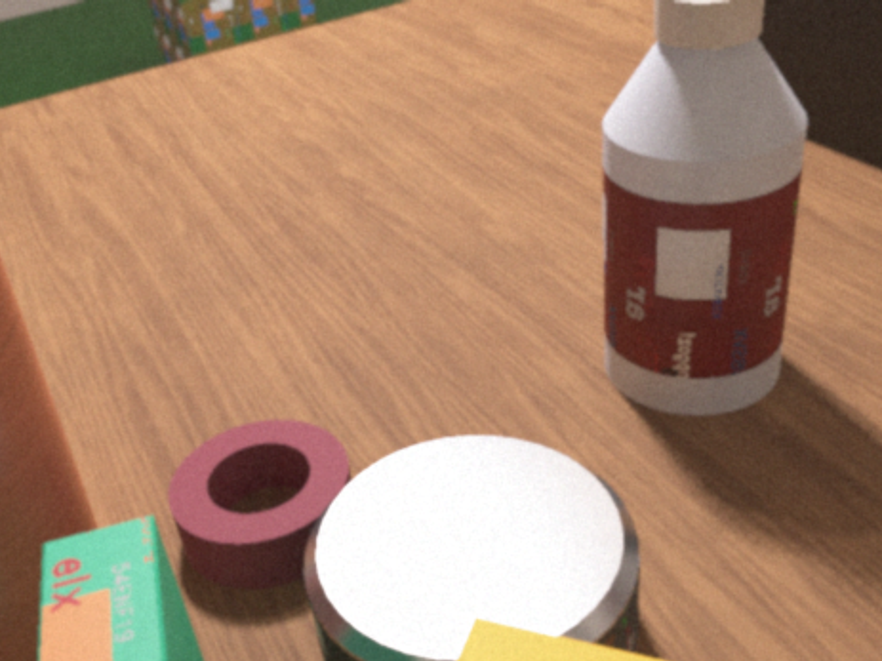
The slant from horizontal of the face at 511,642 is 0°.
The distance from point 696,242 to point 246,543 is 16 cm.
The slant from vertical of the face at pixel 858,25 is 0°.
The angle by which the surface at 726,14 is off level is 90°.
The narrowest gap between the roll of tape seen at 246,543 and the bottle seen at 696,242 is 10 cm.
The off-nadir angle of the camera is 56°.
